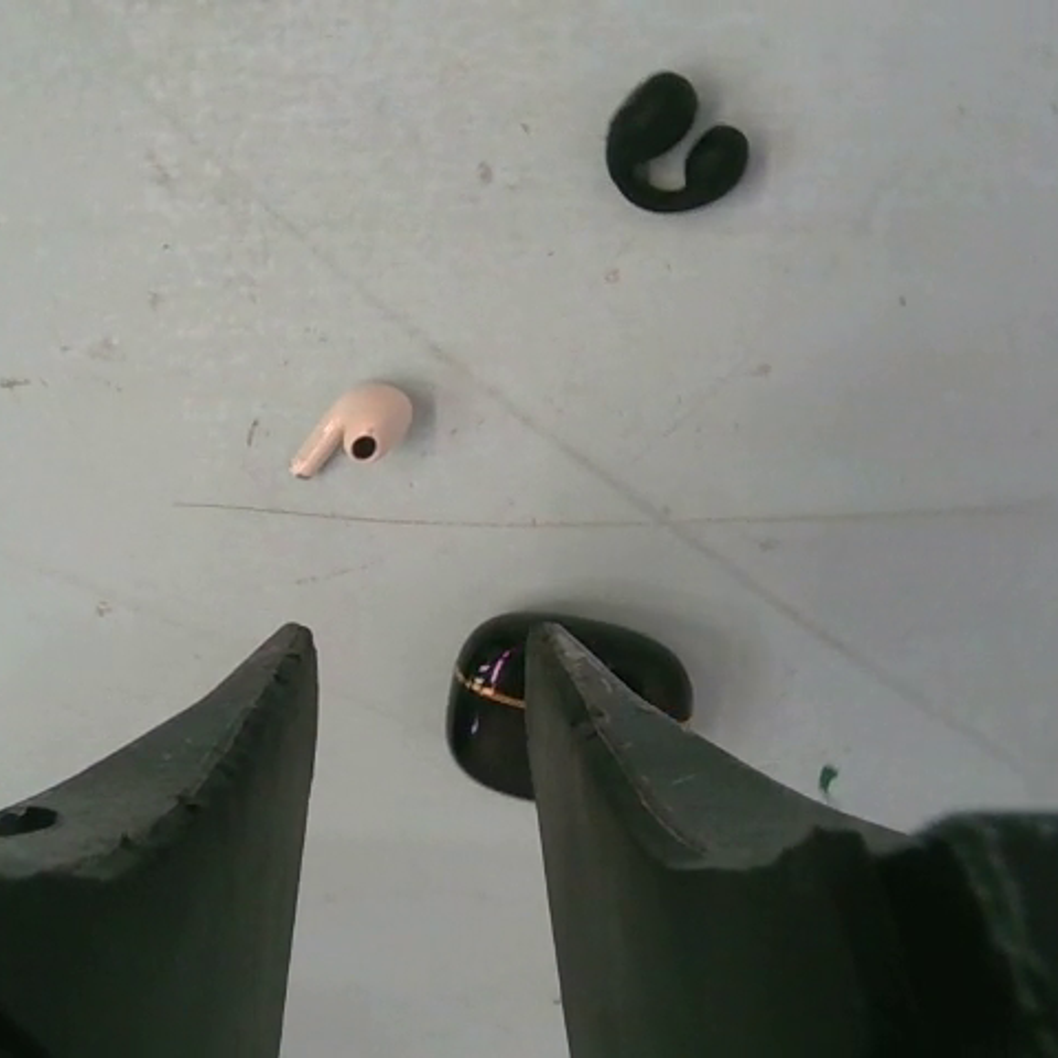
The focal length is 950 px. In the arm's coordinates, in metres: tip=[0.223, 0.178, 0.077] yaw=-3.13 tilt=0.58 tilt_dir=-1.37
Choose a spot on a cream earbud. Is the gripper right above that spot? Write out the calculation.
Cream earbud: at (362, 424)
Spot straight below the gripper: (459, 510)
Offset right in the picture ≈ -0.021 m
Offset up in the picture ≈ 0.021 m
Picture right, in the arm's axes = (cos(yaw), sin(yaw)) = (cos(-3.13), sin(-3.13)) = (-1.000, -0.012)
Picture up, in the arm's axes = (-sin(yaw), cos(yaw)) = (0.012, -1.000)
Move = offset right × picture right + offset up × picture up = -0.021 × (-1.000, -0.012) + 0.021 × (0.012, -1.000) = (0.021, -0.021) m
Target = tip + move = (0.223, 0.178) + (0.021, -0.021) = (0.244, 0.157) m
Distance to move = √(0.021² + (-0.021)²) = 0.030 m
Lined up (within 0.02 m)? 0.030 ≥ 0.02, so no
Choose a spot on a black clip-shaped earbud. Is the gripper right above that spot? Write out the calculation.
Black clip-shaped earbud: at (655, 115)
Spot straight below the gripper: (459, 510)
Offset right in the picture ≈ 0.038 m
Offset up in the picture ≈ 0.081 m
Picture right, in the arm's axes = (cos(yaw), sin(yaw)) = (cos(-3.13), sin(-3.13)) = (-1.000, -0.012)
Picture up, in the arm's axes = (-sin(yaw), cos(yaw)) = (0.012, -1.000)
Move = offset right × picture right + offset up × picture up = 0.038 × (-1.000, -0.012) + 0.081 × (0.012, -1.000) = (-0.037, -0.081) m
Target = tip + move = (0.223, 0.178) + (-0.037, -0.081) = (0.186, 0.097) m
Distance to move = √((-0.037)² + (-0.081)²) = 0.089 m
Lined up (within 0.02 m)? 0.089 ≥ 0.02, so no
